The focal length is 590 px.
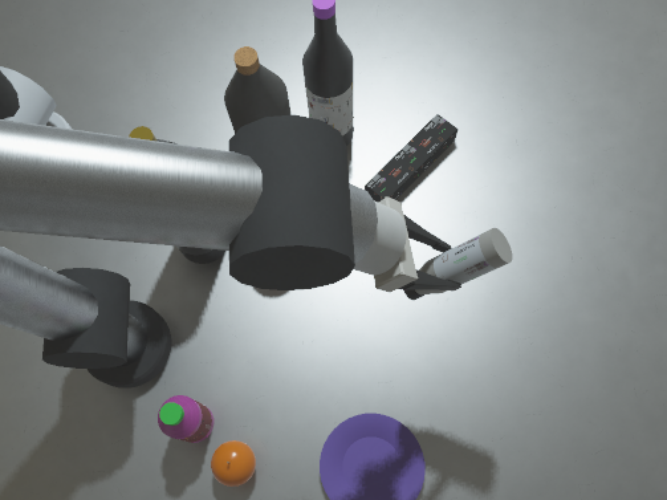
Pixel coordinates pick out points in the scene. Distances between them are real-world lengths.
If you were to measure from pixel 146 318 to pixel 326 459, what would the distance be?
0.357m

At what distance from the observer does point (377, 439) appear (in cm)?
86.7

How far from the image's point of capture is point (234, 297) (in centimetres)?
96.6

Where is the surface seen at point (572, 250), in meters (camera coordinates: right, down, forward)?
(0.388, 0.003, 0.977)

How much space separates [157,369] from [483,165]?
64.4 cm

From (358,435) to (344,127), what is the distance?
1.651 feet

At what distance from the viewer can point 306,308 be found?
95.4cm

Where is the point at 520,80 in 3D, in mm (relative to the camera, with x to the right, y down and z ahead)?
(335, -302, 1105)

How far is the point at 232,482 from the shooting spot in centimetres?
80.9

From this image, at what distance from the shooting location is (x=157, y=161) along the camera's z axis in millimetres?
443

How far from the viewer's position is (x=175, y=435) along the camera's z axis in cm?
79.4

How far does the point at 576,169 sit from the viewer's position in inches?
40.65

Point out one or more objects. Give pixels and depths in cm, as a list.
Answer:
- plate (371, 467): 85.2 cm
- bottle (467, 260): 65.1 cm
- box (413, 159): 101.0 cm

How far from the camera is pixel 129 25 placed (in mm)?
1187

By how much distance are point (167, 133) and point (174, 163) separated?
685 millimetres
